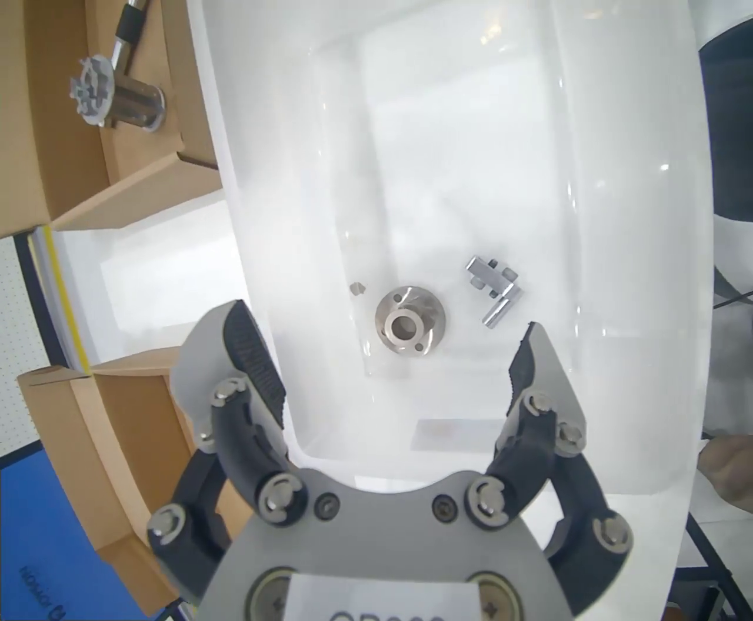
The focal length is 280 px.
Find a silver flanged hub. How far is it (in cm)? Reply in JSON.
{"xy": [409, 320], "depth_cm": 21.7}
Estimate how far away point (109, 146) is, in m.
0.297
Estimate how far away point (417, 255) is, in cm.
22.0
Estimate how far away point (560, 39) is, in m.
0.157
